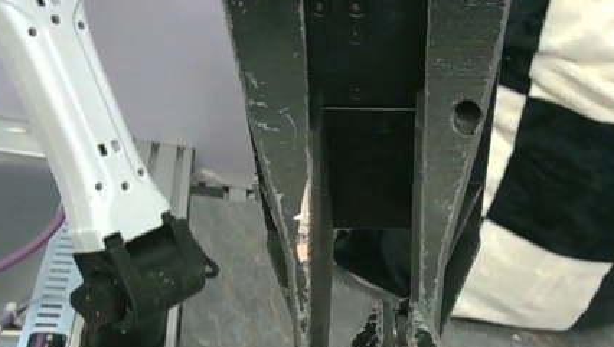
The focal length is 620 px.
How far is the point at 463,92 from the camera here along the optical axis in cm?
16.6

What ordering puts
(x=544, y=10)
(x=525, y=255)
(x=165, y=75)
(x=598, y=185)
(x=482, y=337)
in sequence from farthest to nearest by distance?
(x=165, y=75) → (x=482, y=337) → (x=525, y=255) → (x=598, y=185) → (x=544, y=10)

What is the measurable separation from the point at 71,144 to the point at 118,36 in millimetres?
310

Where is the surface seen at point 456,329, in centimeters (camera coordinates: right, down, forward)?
(17.1, 17.7, 68.5)

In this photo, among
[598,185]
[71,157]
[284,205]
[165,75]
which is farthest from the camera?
[165,75]

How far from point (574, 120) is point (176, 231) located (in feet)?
1.226

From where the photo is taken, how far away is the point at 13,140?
0.761 metres

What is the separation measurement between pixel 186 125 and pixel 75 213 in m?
0.347

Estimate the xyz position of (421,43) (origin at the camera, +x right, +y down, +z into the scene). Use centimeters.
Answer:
(3.3, -3.6, 17.7)

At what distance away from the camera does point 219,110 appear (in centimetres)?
79.7

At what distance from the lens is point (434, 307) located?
6.45 inches

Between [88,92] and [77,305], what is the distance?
16.5cm

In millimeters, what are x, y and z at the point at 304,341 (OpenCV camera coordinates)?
(0, 45, 163)

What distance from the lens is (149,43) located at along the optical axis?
2.447 feet

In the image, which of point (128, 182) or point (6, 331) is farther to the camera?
point (6, 331)

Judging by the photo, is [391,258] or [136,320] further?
[391,258]

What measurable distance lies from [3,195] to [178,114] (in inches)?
8.34

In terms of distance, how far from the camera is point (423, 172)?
6.57 inches

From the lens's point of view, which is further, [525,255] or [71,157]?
[525,255]

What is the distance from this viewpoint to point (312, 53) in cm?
17.6

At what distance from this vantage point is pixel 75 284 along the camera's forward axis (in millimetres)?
621

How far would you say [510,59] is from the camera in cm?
57.6
